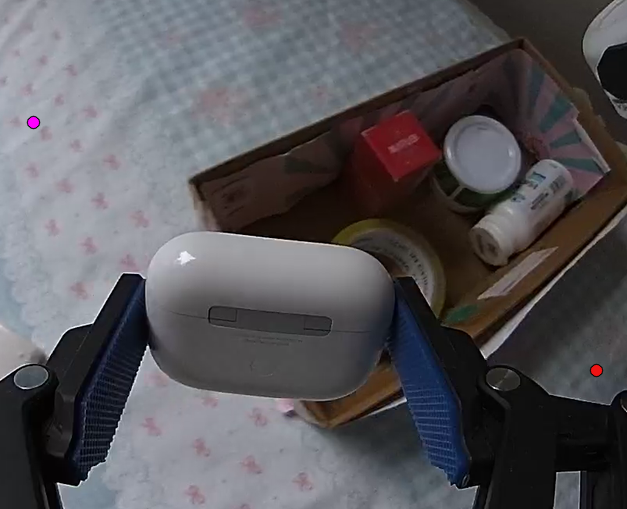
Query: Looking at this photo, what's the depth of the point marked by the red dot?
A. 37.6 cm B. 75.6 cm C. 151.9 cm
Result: A
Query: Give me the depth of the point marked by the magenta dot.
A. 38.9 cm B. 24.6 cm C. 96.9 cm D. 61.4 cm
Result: A
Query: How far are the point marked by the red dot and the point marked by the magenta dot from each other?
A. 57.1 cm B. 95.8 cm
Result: A
